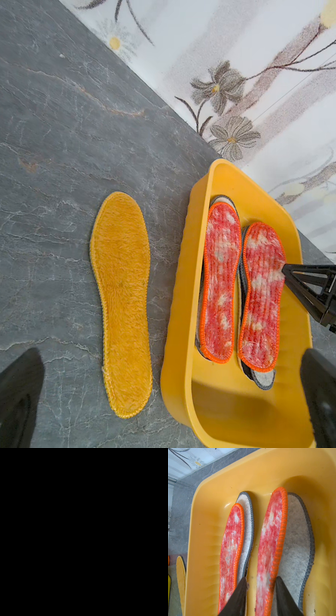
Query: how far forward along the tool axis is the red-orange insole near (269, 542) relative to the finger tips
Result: 23 millimeters
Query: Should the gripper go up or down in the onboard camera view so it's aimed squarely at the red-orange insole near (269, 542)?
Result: Up
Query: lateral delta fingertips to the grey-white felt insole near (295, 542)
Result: Right by 49 millimeters
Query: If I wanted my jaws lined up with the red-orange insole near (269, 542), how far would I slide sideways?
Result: Right by 11 millimeters
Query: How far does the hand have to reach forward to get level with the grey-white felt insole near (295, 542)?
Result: 46 millimeters
